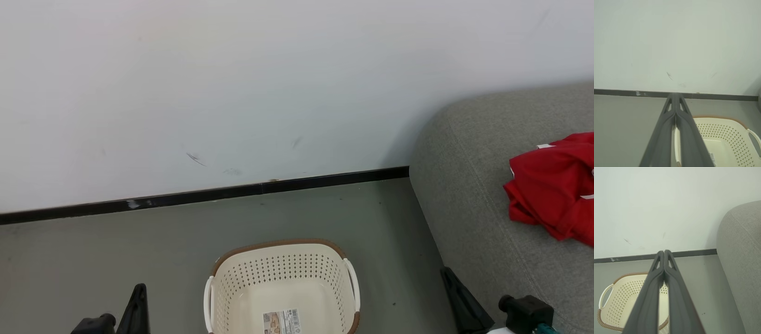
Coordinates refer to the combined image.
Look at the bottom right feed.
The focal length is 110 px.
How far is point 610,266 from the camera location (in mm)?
816

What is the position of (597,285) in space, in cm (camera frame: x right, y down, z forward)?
(-52.3, 23.0, 68.6)

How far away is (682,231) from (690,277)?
26.1 centimetres

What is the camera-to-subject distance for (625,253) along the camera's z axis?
2.604 feet

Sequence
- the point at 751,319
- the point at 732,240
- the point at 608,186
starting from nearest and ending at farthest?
1. the point at 751,319
2. the point at 732,240
3. the point at 608,186

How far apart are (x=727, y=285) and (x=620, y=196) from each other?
68.7cm

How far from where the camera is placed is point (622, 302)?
532 mm

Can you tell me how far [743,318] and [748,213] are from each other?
32.1cm

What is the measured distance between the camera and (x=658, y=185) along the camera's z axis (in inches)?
19.77

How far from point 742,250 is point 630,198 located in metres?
0.522

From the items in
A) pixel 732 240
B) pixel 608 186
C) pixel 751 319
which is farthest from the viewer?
pixel 608 186

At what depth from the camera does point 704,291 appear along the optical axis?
1.924 feet

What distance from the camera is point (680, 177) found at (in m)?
0.483

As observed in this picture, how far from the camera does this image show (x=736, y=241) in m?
0.385

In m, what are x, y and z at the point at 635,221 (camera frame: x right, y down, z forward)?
(-0.235, -0.164, 0.623)

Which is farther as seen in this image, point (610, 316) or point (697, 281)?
point (697, 281)

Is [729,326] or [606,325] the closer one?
[606,325]

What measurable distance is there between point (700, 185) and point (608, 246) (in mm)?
688

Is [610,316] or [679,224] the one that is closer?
[610,316]

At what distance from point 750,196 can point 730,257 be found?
0.308 m

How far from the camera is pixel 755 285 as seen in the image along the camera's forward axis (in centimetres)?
29.1

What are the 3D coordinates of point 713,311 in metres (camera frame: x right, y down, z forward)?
(0.153, 0.257, 0.514)

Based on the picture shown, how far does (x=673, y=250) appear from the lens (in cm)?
75.7
